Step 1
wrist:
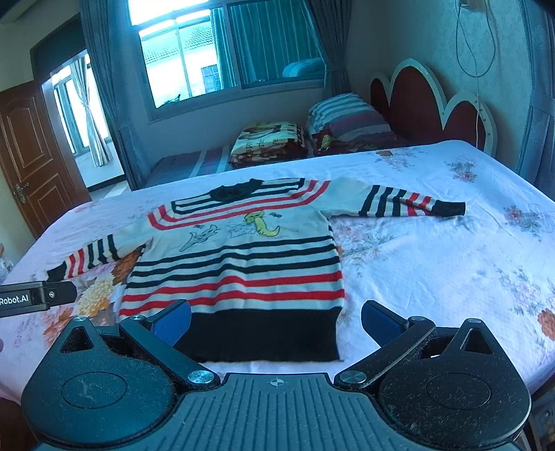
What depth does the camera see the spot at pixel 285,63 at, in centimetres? 200.1 centimeters
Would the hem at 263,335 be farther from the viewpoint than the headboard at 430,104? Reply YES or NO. NO
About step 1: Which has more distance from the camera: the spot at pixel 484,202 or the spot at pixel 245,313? the spot at pixel 484,202
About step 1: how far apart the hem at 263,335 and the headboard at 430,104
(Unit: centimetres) 157.5 centimeters
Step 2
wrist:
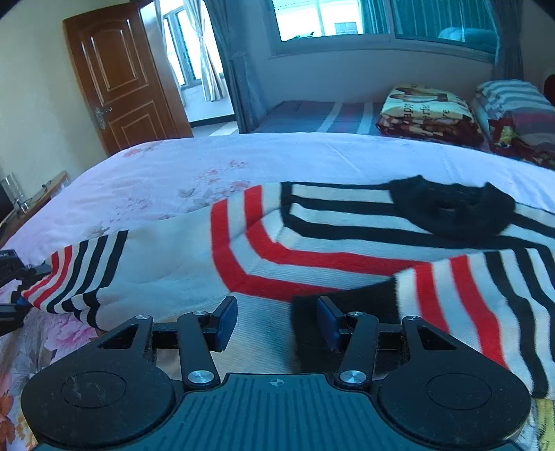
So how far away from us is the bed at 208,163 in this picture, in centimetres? 42.6 centimeters
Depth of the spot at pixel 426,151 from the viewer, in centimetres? 32.4 centimeters
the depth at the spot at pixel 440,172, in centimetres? 28.0 centimeters
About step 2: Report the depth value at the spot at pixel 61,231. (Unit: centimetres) 36.3 centimeters
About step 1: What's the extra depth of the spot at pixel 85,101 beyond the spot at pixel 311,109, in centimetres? 81.4 centimeters
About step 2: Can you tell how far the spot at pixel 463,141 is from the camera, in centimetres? 83.3 centimeters
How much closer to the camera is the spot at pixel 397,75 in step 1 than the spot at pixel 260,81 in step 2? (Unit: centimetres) 24.7 centimeters
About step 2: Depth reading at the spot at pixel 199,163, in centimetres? 43.8 centimeters
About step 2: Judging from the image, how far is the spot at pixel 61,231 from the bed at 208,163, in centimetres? 31.9 centimeters
